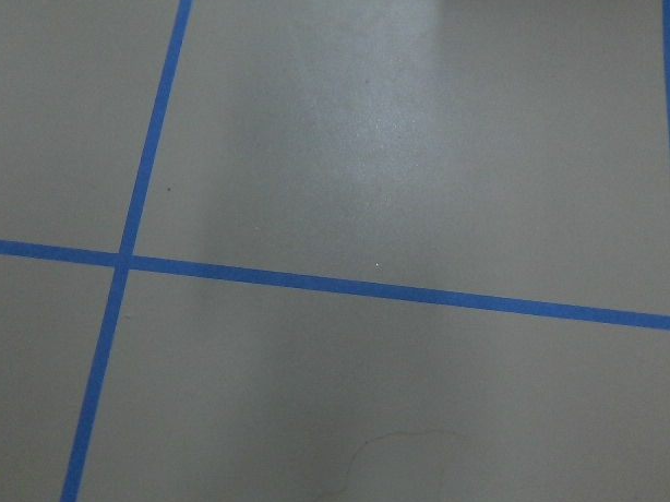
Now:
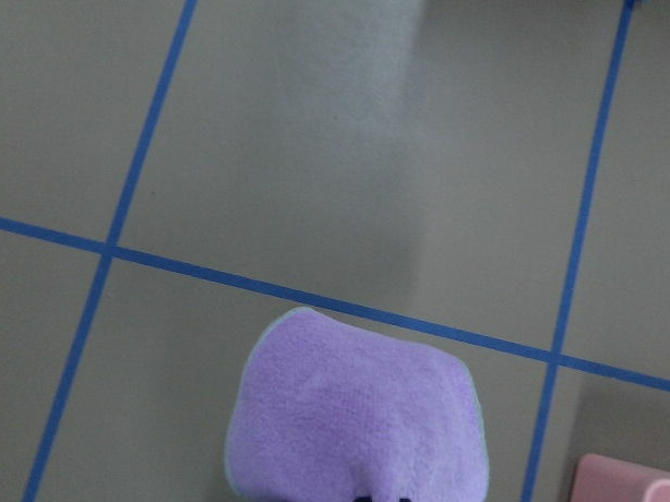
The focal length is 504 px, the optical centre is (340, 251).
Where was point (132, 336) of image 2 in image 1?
[159, 361]
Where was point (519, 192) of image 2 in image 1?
[595, 135]
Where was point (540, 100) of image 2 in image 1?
[596, 35]
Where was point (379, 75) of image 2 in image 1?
[409, 31]
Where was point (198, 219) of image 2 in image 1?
[224, 213]
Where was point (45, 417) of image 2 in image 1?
[59, 477]
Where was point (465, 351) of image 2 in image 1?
[570, 329]
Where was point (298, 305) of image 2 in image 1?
[356, 297]
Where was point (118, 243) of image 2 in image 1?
[134, 252]
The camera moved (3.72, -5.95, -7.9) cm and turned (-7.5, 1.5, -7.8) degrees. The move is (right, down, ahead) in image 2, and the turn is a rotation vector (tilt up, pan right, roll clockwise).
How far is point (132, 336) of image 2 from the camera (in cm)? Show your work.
In image 1: (159, 361)
Lens distortion: small
With the camera's turn undone = (159, 361) rotated by (7.5, -1.5, 7.8) degrees = (138, 268)
Shift in y = 268 - 336 = -68 px
Pixels from centre = 268 - 251 = 17 px
Depth = (focal length × move down - pixels from centre × move ahead) / shift = (504 × (-5.95) - 17 × (-7.9)) / (-68) = (-2998.8 - (-134.3)) / (-68) = -2864.5 / (-68) = 42.1 cm
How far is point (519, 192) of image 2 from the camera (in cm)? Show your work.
In image 1: (595, 135)
Lens distortion: small
With the camera's turn undone = (595, 135) rotated by (7.5, -1.5, 7.8) degrees = (605, 102)
Shift in y = 102 - 192 = -90 px
Pixels from centre = 102 - 251 = -149 px
Depth = (focal length × move down - pixels from centre × move ahead) / shift = (504 × (-5.95) - (-149) × (-7.9)) / (-90) = (-2998.8 - 1177.1) / (-90) = -4175.9 / (-90) = 46.4 cm
